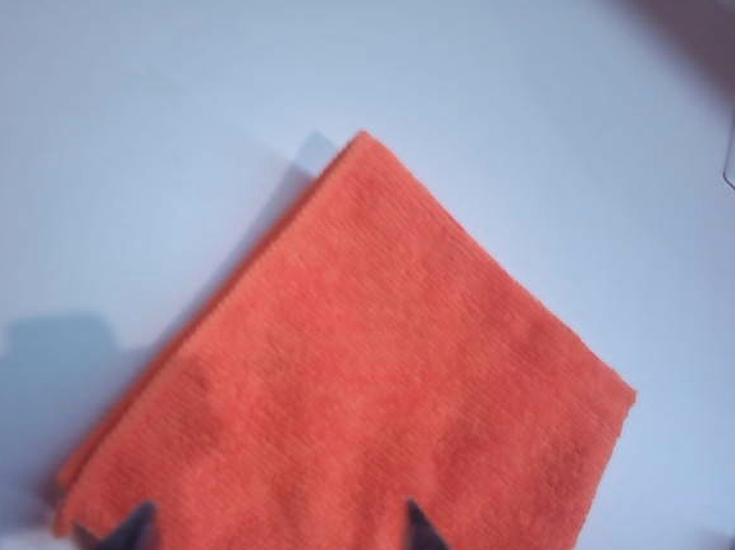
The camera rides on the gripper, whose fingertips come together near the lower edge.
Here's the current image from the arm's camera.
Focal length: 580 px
the bright orange rag horizontal side vs hand: right
